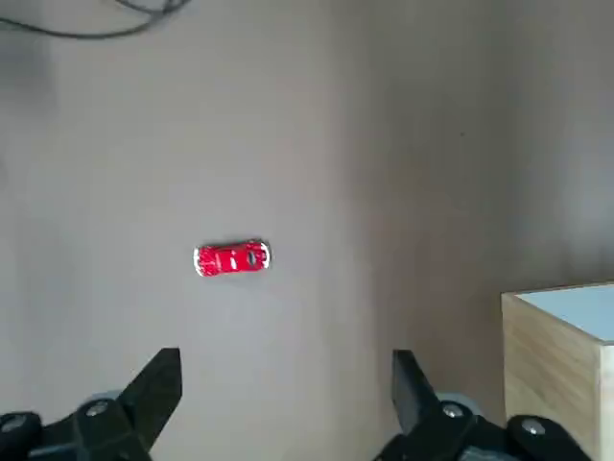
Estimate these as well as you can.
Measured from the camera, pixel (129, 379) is 63 centimeters away.
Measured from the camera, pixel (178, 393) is 14 centimeters away.
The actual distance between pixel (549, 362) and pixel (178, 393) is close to 53 centimeters.
